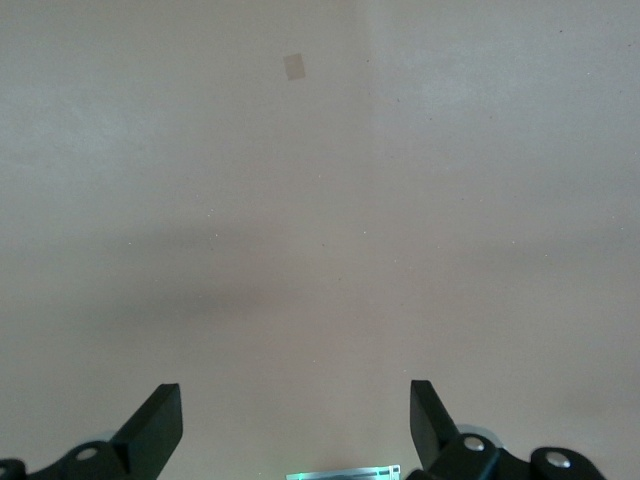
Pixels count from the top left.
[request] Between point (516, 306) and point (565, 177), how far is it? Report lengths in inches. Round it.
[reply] Roughly 8 inches.
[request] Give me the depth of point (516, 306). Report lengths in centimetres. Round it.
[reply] It's about 59 centimetres away.
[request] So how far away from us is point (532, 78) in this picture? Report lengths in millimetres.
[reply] The camera is 506 millimetres from point (532, 78).
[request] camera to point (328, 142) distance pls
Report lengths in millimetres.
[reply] That's 523 millimetres.
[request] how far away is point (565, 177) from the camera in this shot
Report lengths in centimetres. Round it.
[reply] Roughly 54 centimetres.
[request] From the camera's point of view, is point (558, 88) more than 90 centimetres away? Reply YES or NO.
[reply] NO
